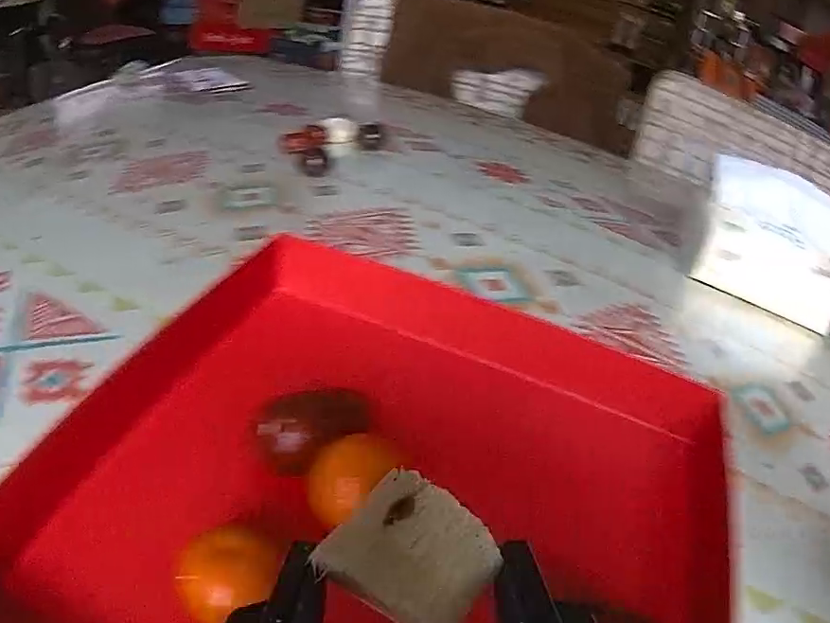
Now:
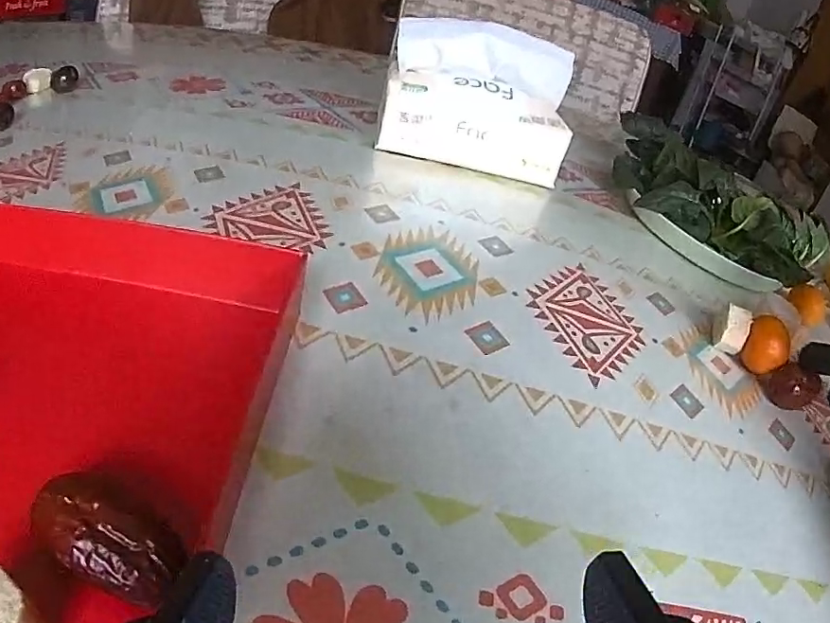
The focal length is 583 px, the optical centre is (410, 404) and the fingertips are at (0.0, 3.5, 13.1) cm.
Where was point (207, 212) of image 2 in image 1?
[580, 321]
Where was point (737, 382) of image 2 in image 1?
out of view
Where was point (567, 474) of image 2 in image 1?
out of view
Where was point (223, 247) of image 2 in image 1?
[655, 374]
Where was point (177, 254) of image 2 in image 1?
[599, 367]
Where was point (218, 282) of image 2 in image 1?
[637, 403]
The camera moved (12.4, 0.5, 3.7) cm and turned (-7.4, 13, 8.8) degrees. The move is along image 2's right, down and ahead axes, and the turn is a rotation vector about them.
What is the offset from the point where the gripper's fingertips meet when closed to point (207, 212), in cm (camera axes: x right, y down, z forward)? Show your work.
Same point in image 1: (580, 321)
Lens distortion: too large to triangulate
Estimated depth: about 29.8 cm
Right of the camera: about -11.3 cm
Down from the camera: about -10.7 cm
From the fingertips = (right, down, depth) - fingertips = (-11.3, -10.7, 29.8) - (0.0, 3.5, 13.1) = (-11.3, -14.2, 16.7) cm
Would closing now pinch that exact spot? no
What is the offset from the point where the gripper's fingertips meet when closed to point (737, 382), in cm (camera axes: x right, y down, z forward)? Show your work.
Same point in image 1: out of view, so can't triangulate
Estimated depth: about 30.8 cm
Right of the camera: about 19.5 cm
Down from the camera: about -1.3 cm
From the fingertips = (right, down, depth) - fingertips = (19.5, -1.3, 30.8) - (0.0, 3.5, 13.1) = (19.5, -4.8, 17.7) cm
Would closing now pinch that exact spot? no
